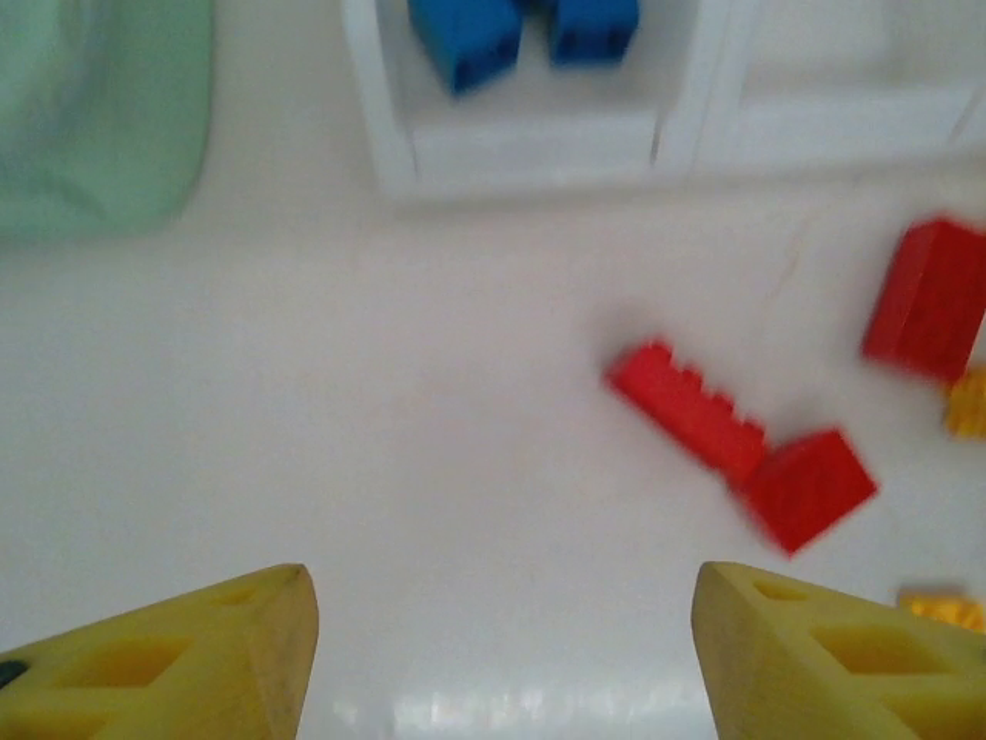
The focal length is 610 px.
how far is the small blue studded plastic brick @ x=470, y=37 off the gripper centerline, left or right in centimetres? 1.2 cm left
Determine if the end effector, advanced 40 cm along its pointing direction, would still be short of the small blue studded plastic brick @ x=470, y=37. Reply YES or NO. NO
